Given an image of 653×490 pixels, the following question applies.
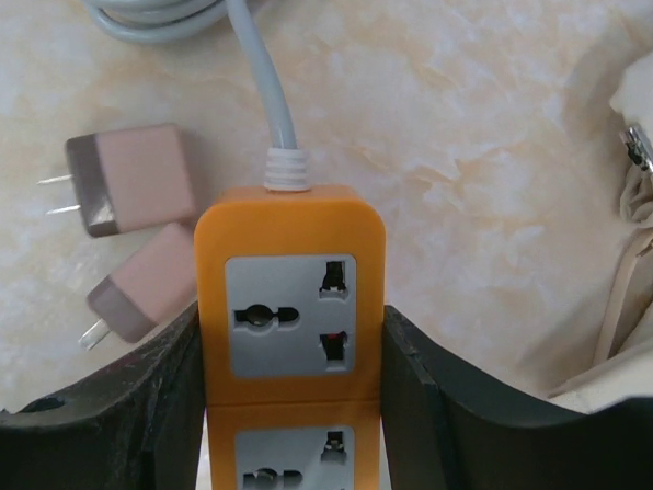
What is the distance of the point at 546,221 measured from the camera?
0.255 meters

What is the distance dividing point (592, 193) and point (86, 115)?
0.258 meters

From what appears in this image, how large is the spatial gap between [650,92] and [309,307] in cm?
19.6

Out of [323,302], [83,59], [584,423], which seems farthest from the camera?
[83,59]

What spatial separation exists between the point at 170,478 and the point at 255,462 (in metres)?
0.047

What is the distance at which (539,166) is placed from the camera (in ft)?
0.827

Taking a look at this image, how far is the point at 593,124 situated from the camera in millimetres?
257

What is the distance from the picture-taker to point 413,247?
9.50 inches

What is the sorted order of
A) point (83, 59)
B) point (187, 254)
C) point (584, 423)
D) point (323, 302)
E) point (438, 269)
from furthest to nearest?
point (438, 269) > point (83, 59) > point (187, 254) > point (323, 302) > point (584, 423)

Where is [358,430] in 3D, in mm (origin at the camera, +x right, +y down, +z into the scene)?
(9, 50, 127)

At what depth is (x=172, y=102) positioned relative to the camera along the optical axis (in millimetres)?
213

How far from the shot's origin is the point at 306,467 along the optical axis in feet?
0.421

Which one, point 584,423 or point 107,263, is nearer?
point 584,423

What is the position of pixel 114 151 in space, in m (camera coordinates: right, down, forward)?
(-0.084, -0.037, 0.184)

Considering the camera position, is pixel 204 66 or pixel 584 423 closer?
pixel 584 423

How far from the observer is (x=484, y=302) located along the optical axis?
25.1cm

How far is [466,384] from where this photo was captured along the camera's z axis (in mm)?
84

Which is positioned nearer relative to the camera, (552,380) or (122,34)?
(122,34)

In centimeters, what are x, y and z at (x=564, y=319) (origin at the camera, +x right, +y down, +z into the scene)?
(13.0, 4.1, 26.2)

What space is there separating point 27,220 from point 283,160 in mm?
143

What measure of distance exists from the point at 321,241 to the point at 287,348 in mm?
29

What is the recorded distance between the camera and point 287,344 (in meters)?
0.121

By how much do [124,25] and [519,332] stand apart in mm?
240
